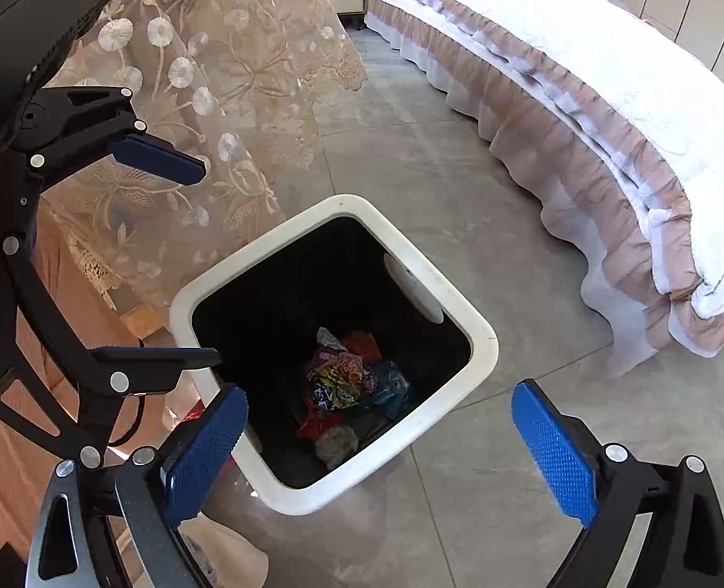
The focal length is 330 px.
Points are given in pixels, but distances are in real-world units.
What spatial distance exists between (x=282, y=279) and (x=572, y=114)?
1.704 ft

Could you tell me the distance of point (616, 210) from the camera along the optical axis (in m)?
0.409

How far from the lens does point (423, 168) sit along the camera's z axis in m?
0.739

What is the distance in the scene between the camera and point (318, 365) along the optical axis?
0.447m

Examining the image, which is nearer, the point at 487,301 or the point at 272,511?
the point at 272,511

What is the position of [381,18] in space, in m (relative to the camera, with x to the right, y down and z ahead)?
(0.071, -1.261, 1.111)

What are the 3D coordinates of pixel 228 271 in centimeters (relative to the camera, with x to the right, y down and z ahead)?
(-11.4, -1.9, 26.5)

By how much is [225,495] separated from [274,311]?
33.1 centimetres

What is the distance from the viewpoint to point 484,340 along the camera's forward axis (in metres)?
0.229

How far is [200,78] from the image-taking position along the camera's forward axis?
0.598 ft

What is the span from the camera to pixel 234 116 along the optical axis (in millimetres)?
309

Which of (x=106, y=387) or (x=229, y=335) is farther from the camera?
(x=229, y=335)

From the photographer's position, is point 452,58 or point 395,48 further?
point 395,48

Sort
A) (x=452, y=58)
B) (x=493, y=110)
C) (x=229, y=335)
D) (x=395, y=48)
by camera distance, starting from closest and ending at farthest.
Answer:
(x=229, y=335) → (x=493, y=110) → (x=452, y=58) → (x=395, y=48)

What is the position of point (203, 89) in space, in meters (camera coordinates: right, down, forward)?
(-0.120, -0.152, 0.189)

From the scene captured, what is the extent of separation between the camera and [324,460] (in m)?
0.407

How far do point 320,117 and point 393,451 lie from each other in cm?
92.1

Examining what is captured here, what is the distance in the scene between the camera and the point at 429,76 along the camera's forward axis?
93.1cm

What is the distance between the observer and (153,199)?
7.91 inches

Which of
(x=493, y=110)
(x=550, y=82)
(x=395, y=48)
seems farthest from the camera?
(x=395, y=48)

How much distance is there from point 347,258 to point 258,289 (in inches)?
3.99

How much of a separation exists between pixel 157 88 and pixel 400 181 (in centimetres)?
61.7

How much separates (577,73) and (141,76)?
0.588 metres
